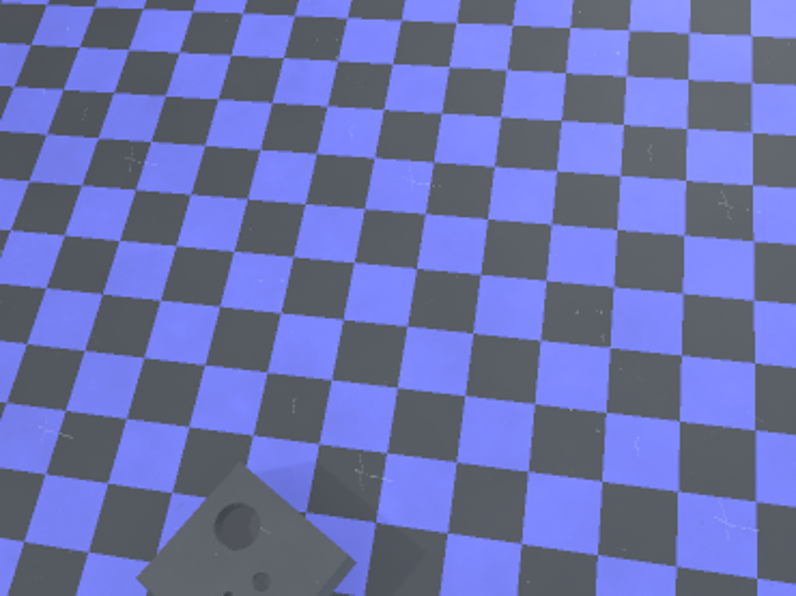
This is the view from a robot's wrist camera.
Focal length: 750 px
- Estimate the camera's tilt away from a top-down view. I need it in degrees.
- 27 degrees
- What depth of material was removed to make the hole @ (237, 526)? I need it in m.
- 0.012 metres
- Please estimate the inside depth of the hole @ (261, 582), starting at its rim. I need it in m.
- 0.005 metres
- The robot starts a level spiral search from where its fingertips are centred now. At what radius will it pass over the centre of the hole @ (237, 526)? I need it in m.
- 0.086 metres
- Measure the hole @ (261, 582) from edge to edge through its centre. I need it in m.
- 0.010 metres
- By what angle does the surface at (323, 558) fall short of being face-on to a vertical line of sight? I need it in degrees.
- 0 degrees
